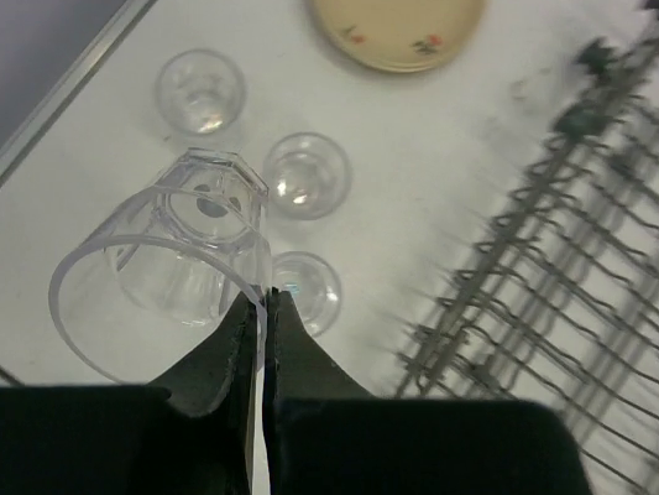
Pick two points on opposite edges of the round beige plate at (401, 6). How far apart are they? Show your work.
True span ≈ 15.0 cm
Opposite edges: (314, 8), (484, 8)
Span in the image = 484 − 314 = 170 px
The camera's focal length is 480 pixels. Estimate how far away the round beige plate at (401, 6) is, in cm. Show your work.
Distance = focal length × true span ÷ span in the image = 480 × 15.0 ÷ 170 = 42.4 cm
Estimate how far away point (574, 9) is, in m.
0.447
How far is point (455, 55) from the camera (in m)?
0.413
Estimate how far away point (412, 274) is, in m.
0.420
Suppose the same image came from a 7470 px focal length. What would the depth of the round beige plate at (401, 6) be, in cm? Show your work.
Distance = focal length × true span ÷ span in the image = 7470 × 15.0 ÷ 170 = 659.1 cm
